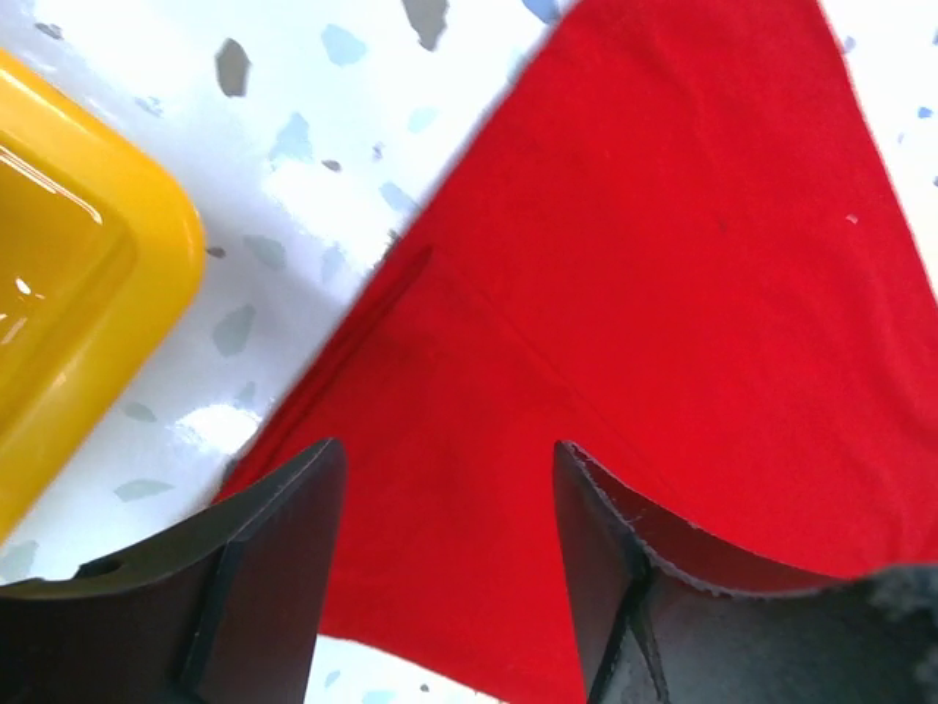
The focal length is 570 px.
fingertips to the yellow bin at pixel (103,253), forward component along the approach axis only (mm)? Return JSON. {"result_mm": 39}
fingertips to the red cloth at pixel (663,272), forward component along the approach axis only (mm)? Return JSON. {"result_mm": 105}
distance left right from fingers to the yellow bin (mm)? Return JSON. Count right as positive. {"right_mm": -90}
Tell me the sideways offset of the red cloth relative to the end effector. Use mm. Return JSON. Count right as positive. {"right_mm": 86}
